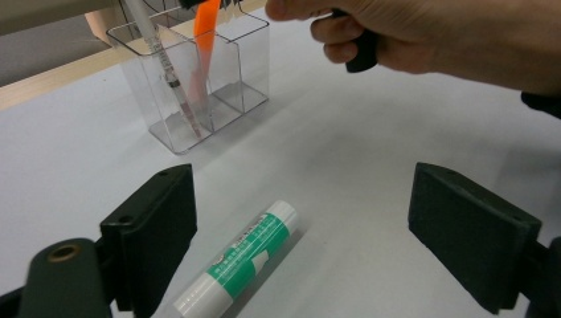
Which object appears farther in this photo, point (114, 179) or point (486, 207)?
point (114, 179)

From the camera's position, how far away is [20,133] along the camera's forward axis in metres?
0.290

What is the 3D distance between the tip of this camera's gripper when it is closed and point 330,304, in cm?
11.3

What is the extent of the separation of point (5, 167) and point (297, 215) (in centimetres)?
26.7

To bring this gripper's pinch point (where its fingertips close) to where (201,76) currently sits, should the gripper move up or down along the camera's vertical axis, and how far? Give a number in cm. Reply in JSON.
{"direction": "up", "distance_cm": 7.7}

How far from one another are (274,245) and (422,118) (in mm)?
226

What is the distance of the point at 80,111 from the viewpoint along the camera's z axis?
1.030 ft

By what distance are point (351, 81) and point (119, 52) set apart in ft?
0.842

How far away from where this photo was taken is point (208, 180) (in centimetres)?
25.1

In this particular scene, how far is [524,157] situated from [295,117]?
228 millimetres

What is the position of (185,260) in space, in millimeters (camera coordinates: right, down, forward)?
(-67, 71, 202)

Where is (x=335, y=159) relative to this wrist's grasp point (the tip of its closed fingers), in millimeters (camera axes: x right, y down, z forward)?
(42, -7, 157)

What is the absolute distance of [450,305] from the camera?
0.184 meters

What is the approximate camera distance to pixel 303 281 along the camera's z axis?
0.194m

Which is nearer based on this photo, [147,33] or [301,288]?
[301,288]

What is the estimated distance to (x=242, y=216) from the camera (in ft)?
0.746

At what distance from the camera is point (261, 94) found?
316 mm

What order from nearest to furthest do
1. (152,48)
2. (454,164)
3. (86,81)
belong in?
(152,48), (454,164), (86,81)

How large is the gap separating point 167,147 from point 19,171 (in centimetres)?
12.8

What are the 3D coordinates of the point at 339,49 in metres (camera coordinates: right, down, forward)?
(0.044, -0.082, 0.214)

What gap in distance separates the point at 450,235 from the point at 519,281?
0.018m

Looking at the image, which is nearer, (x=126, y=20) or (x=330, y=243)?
(x=330, y=243)

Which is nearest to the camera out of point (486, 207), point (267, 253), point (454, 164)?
point (486, 207)

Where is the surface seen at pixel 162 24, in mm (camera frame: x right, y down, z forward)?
(-105, -119, 253)

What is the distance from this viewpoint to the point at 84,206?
23.2cm

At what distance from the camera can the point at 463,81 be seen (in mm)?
369

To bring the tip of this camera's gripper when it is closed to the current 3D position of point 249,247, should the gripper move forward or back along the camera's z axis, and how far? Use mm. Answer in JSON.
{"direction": "forward", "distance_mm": 70}
